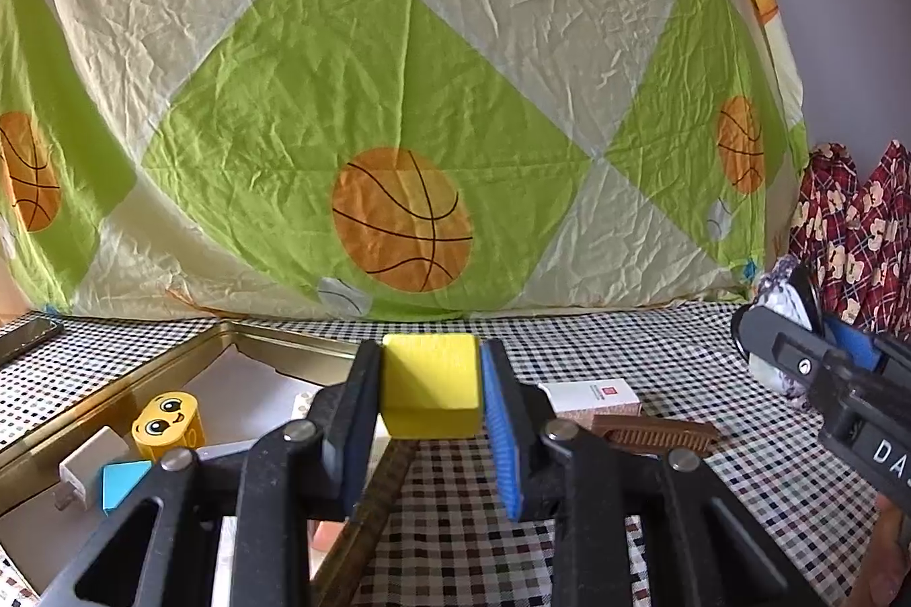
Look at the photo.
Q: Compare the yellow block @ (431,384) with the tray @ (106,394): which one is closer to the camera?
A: Should be the yellow block.
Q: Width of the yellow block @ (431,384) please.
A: 2.7 cm wide.
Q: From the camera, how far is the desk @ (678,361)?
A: Estimated at 38.6 cm.
